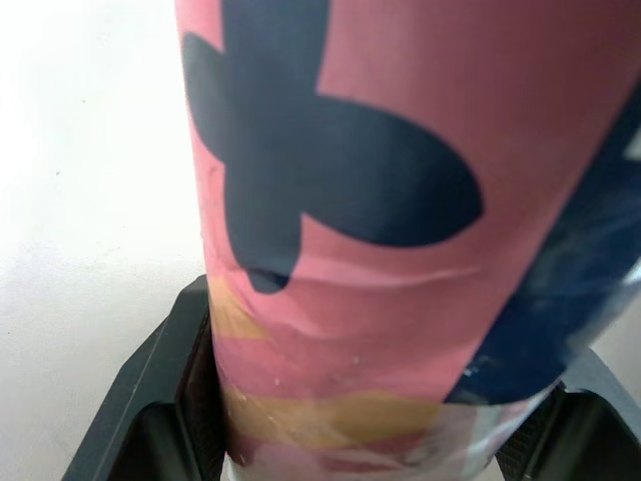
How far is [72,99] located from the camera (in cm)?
13.2

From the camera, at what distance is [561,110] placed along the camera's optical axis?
4.2 centimetres

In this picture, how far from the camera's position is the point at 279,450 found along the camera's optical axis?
61 millimetres

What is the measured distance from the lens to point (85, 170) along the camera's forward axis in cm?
12.3

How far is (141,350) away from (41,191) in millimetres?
83

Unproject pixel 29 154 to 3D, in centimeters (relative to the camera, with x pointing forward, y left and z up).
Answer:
(12.3, 9.2, 2.7)

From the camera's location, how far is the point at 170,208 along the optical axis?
4.76 inches

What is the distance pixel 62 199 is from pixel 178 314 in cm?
7.6

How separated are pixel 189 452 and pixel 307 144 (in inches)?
2.01

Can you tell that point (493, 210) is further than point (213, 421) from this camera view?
No

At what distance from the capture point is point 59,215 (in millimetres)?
116

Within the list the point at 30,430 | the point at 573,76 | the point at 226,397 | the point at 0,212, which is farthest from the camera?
the point at 0,212

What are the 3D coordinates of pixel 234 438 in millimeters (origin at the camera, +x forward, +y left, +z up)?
(68, 15, -34)

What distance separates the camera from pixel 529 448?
0.218 feet

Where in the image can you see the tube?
(380,230)

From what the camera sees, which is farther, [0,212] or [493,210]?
[0,212]

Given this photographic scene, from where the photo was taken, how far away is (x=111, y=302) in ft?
0.355

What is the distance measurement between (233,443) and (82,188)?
93 mm
